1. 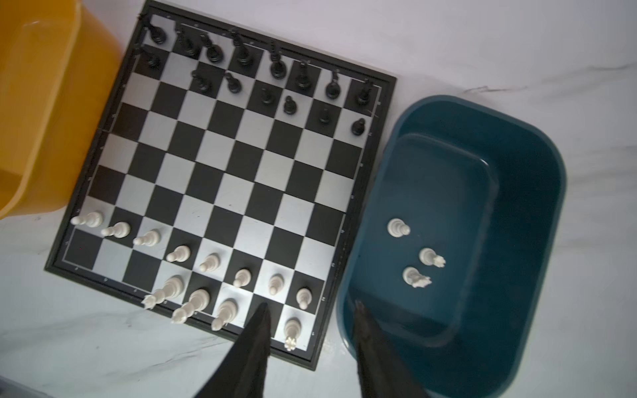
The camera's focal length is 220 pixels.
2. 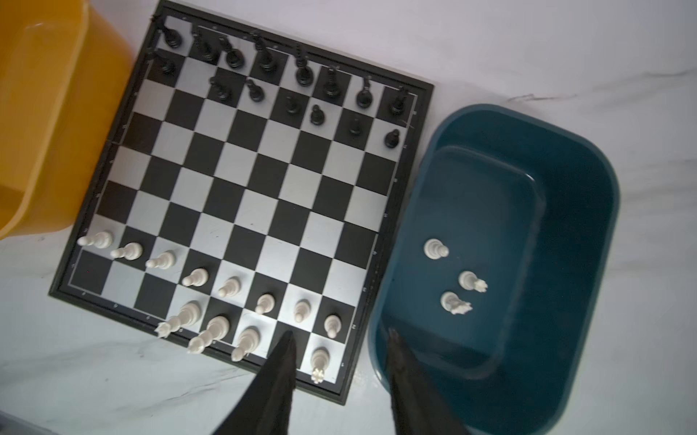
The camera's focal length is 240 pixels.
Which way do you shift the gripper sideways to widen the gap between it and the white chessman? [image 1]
right

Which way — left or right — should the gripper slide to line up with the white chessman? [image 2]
left

